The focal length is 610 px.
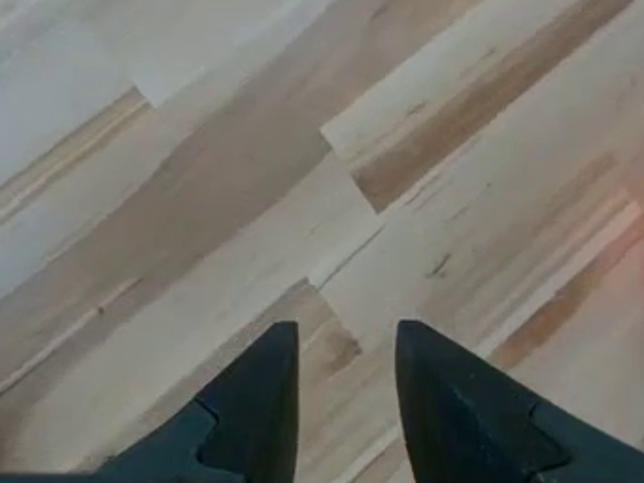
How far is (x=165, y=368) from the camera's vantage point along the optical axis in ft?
0.794

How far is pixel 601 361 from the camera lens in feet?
1.021

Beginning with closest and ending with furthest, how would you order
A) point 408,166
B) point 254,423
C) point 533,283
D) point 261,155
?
point 254,423 < point 261,155 < point 408,166 < point 533,283

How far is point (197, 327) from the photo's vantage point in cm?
24.4

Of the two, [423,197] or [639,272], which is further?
[639,272]

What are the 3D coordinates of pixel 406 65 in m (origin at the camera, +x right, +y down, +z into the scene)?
(0.035, -0.074, 0.259)

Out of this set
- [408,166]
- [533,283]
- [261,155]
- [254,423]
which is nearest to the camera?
[254,423]

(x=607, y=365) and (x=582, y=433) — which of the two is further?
(x=607, y=365)

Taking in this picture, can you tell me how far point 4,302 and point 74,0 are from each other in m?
0.113

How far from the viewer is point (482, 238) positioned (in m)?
0.281

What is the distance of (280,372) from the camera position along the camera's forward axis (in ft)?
0.271

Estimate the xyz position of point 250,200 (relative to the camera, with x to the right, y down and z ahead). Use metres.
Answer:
(-0.029, -0.016, 0.245)

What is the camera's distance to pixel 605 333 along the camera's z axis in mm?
310

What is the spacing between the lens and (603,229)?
0.990ft

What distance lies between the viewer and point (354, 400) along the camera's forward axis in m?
0.270

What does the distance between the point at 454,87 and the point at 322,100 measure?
0.061 metres

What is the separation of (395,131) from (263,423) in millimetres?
209

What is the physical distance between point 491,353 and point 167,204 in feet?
0.539

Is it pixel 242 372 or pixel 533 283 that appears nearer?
pixel 242 372

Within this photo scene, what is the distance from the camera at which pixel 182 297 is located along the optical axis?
0.790 feet

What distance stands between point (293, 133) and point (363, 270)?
66 millimetres

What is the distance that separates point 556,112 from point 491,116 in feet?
0.111

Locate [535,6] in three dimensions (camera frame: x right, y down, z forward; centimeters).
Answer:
(9.5, -10.5, 27.5)
